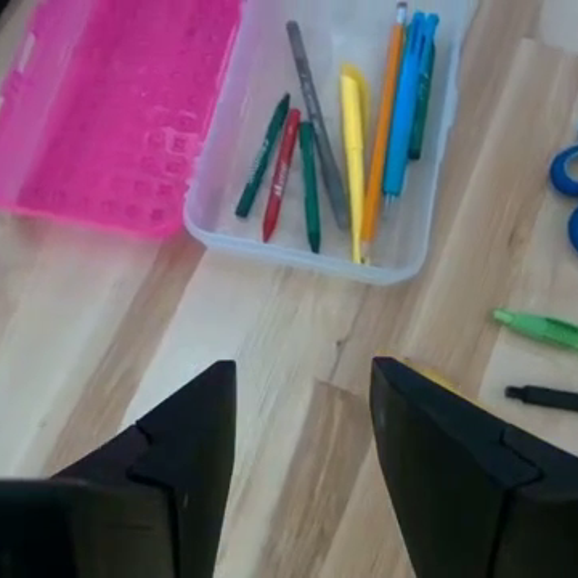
The fingertips lie closer to one of the blue pen @ (x=403, y=121) and the orange pencil: the orange pencil.
Lining up the fingers on the yellow highlighter means moving them 49 mm right and 70 mm up.
The distance separating the red crayon from the fingertips is 236 mm.
